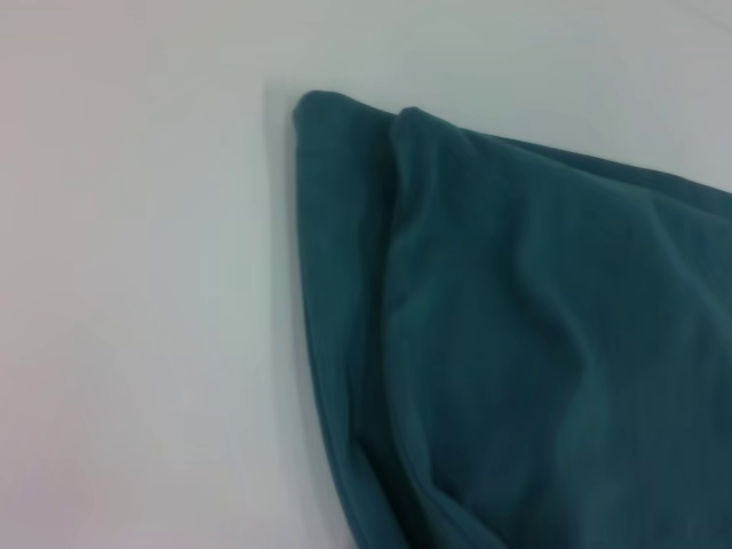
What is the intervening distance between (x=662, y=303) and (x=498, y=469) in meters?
0.11

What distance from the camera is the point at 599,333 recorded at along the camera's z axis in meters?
0.27

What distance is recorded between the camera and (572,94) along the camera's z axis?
1.024 feet

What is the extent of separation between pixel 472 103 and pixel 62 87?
0.506 ft

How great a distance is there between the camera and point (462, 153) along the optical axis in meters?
0.27

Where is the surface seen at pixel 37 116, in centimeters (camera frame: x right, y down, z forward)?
(-9.7, -4.9, 21.3)

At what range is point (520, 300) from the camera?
262mm

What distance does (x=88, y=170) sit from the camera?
216 millimetres

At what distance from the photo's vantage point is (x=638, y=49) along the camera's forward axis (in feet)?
1.13

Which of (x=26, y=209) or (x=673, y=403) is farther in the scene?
(x=673, y=403)

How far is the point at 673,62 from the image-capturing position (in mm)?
352

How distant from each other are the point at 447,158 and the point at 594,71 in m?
0.10

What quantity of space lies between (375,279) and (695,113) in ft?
0.67

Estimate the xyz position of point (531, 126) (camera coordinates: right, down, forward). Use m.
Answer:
(0.073, -0.064, 0.295)

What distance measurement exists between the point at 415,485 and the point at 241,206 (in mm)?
108

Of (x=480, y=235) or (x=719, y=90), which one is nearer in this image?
(x=480, y=235)

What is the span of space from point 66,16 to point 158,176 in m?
0.06

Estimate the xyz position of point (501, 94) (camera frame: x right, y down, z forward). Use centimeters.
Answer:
(6.0, -7.7, 29.3)

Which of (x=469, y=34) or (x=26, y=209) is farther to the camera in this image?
(x=469, y=34)

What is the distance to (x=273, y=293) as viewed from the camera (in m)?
0.23

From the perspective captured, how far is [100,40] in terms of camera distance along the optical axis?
227mm
